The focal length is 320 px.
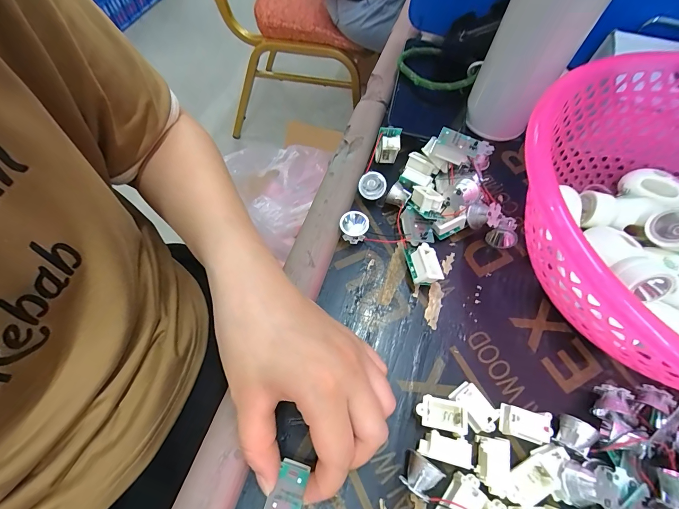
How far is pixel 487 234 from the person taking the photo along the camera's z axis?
0.852ft

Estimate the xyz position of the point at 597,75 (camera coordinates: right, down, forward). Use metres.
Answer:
(0.182, -0.126, 0.227)

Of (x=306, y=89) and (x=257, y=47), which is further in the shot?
(x=306, y=89)

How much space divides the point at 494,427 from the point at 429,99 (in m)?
0.295

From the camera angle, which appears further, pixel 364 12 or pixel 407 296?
pixel 364 12

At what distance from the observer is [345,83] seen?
3.286 feet

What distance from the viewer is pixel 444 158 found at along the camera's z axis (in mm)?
262

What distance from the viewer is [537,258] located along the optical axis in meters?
0.222

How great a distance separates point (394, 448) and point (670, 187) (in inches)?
11.76

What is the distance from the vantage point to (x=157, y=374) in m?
0.266

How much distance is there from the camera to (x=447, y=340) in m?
0.232

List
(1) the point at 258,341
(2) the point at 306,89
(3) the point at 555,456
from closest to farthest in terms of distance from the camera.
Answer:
(1) the point at 258,341 → (3) the point at 555,456 → (2) the point at 306,89

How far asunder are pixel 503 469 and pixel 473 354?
0.223 feet

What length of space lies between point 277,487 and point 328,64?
1137mm

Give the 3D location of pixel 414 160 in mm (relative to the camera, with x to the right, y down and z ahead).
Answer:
(66, -83, 285)

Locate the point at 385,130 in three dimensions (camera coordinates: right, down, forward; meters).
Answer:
(0.040, -0.108, 0.279)

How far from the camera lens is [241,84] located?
174.1 cm

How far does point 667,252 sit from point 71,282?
1.343ft

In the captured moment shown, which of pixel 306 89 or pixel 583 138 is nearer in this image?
pixel 583 138

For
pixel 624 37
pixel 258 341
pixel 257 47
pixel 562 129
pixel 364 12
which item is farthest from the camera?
pixel 257 47

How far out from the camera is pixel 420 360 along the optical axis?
0.225 metres

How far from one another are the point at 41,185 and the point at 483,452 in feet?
0.971

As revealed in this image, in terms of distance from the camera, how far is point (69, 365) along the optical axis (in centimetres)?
22.6
